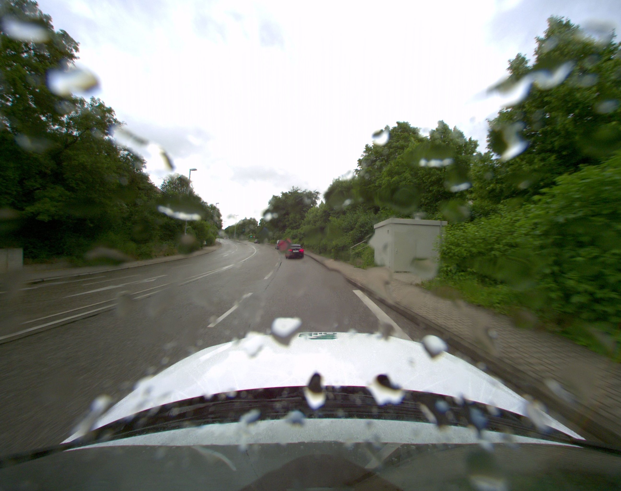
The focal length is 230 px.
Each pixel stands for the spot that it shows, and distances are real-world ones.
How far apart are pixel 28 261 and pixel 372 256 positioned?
18915mm

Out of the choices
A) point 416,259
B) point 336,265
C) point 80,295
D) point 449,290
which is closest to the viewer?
point 449,290

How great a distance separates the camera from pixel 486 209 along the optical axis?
11.6 m

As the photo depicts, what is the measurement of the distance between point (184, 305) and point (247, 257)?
2027 cm

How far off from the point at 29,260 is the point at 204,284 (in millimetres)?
11345

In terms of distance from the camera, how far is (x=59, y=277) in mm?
11654

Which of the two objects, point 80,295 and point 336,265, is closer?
point 80,295

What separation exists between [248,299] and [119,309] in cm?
311

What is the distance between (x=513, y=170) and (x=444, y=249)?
3904mm

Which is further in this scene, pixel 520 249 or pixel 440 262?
pixel 440 262

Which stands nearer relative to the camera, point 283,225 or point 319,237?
point 319,237

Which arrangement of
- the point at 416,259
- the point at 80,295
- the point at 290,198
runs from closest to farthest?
the point at 80,295, the point at 416,259, the point at 290,198

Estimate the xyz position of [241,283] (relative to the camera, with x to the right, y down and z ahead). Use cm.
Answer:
(-288, 155, 916)

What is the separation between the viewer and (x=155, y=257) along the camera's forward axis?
21825 mm

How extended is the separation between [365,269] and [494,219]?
6977 millimetres

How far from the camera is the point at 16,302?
6.72 metres

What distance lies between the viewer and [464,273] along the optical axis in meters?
6.53

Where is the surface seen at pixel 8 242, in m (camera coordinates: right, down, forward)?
(-15.22, -0.10, 11.55)

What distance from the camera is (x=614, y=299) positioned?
320 cm

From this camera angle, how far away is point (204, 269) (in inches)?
577

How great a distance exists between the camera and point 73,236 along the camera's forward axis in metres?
14.8

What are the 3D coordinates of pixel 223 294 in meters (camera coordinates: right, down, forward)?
(-2.87, 1.55, 7.29)

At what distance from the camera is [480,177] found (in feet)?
32.9
